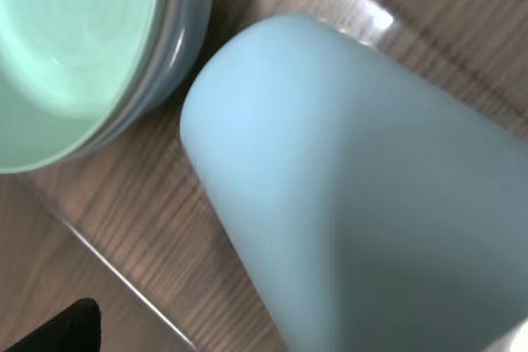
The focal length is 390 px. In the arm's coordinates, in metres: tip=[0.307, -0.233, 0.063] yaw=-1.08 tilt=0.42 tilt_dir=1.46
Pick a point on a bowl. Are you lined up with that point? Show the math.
Bowl: pixel (18, 55)
Going straight down, the gripper lands at: (287, 227)
Gap right in the image ≈ -0.108 m
Gap up in the image ≈ 0.067 m
Image right, in the arm's axes = (cos(yaw), sin(yaw)) = (cos(-1.08), sin(-1.08)) = (0.471, -0.882)
Image up, in the arm's axes = (-sin(yaw), cos(yaw)) = (0.882, 0.471)
Move = gap right * image right + gap up * image up = -0.108 * (0.471, -0.882) + 0.067 * (0.882, 0.471) = (0.008, 0.127) m
Goal = tip + move = (0.307, -0.233) + (0.008, 0.127) = (0.315, -0.106) m
Length of the move = sqrt(0.008^2 + 0.127^2) = 0.127 m
Lined up (within 0.02 m)? 0.127 >= 0.02, so no
